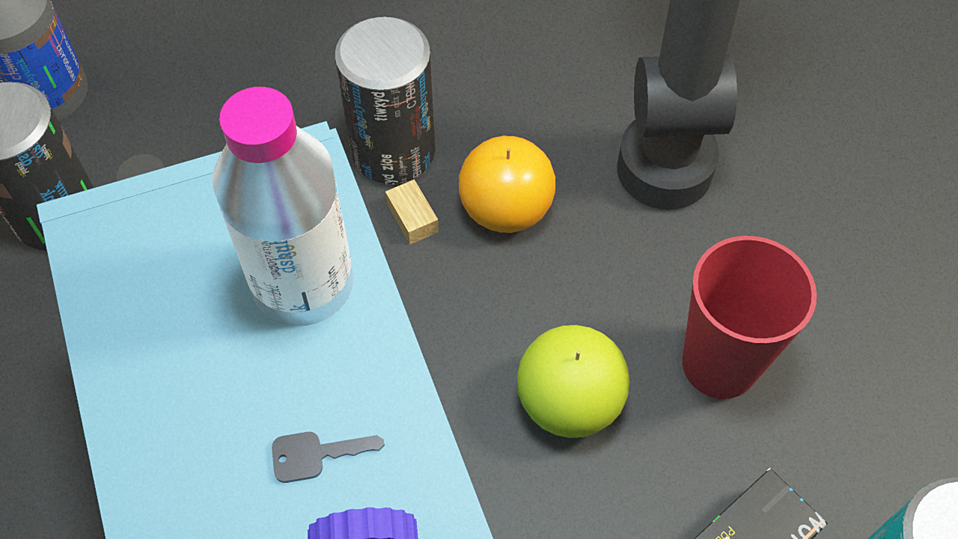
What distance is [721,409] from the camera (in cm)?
75.0

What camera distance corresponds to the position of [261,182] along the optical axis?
461mm

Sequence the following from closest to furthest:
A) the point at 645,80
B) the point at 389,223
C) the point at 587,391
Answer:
the point at 587,391
the point at 645,80
the point at 389,223

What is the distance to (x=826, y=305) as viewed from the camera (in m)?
0.791

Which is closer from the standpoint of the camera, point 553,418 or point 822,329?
point 553,418

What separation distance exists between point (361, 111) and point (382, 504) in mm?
342

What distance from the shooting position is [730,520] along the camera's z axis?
0.671m

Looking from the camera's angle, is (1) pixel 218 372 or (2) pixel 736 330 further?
(2) pixel 736 330

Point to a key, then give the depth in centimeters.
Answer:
[312,454], 51.8 centimeters

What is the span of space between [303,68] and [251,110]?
46.5cm

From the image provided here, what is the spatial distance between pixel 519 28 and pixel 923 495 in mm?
507

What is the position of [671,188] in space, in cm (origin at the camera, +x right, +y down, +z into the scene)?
(14.3, -6.0, 80.4)

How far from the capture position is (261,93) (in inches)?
17.92

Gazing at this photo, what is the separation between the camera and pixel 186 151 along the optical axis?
2.816ft

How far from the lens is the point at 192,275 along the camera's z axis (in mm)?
571

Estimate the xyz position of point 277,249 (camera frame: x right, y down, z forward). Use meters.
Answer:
(-0.091, -0.009, 0.490)

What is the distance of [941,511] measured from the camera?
601mm

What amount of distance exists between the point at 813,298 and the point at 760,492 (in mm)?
126
